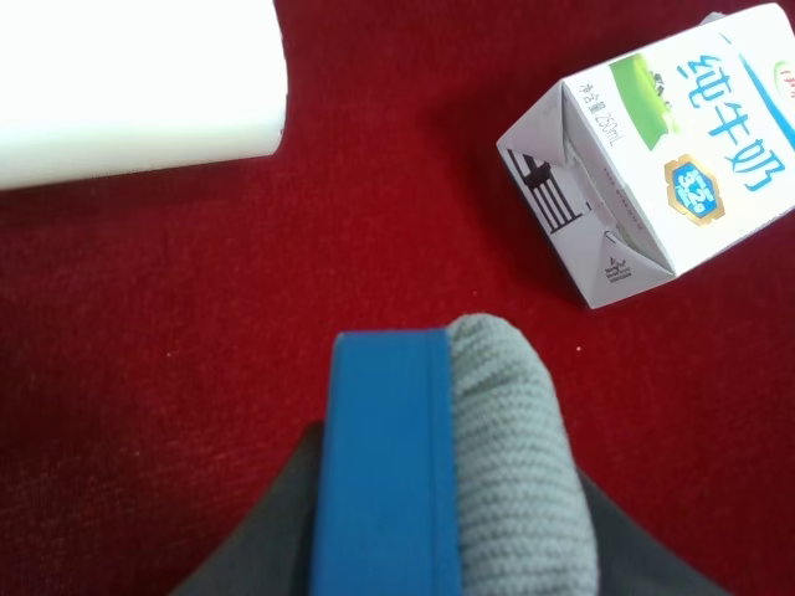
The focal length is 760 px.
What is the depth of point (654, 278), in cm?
21.4
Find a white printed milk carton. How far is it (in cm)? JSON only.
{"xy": [658, 150], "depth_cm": 21.5}
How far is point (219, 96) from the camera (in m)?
0.18
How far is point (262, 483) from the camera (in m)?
0.19
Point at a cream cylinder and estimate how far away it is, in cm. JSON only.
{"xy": [137, 82], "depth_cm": 16.7}
